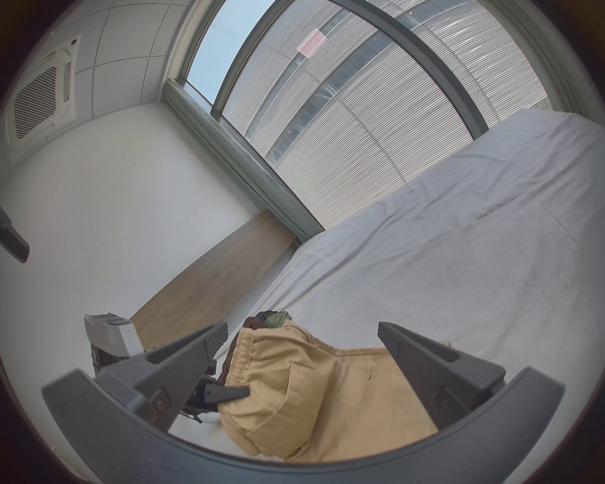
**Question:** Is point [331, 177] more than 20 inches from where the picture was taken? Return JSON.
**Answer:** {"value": true}

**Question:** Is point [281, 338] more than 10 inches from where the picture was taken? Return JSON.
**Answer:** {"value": false}

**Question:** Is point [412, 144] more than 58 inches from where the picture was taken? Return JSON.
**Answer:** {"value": false}

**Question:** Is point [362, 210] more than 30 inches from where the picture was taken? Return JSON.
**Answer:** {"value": true}

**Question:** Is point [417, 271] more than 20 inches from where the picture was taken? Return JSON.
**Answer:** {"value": false}

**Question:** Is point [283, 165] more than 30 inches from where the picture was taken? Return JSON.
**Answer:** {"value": true}

